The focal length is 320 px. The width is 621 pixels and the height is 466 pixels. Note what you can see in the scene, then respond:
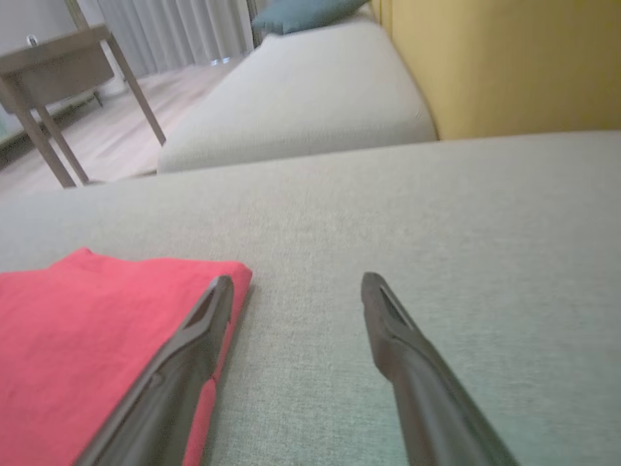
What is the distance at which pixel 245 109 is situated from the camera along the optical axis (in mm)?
681

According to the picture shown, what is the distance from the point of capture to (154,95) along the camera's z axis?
2.801 meters

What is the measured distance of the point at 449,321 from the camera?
0.644 ft

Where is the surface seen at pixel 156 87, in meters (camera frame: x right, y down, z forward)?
(-1.497, -1.422, 3.109)

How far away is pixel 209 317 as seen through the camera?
86 mm

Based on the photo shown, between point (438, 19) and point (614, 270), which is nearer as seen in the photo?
point (614, 270)

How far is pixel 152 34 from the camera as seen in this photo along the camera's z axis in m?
3.508

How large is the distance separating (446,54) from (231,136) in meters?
0.398

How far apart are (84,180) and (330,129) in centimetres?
131.7

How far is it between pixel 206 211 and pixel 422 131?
43.3cm

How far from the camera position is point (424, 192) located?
305 mm

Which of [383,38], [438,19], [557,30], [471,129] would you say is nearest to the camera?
[557,30]

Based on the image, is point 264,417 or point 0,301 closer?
point 264,417

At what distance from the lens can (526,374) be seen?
16.8 cm

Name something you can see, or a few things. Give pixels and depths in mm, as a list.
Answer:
- folded garment [39, 362]: 172 mm

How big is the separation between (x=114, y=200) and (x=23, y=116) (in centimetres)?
80.7

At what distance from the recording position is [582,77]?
43.9cm

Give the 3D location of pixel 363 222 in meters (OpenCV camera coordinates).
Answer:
(0.046, -0.009, 0.280)
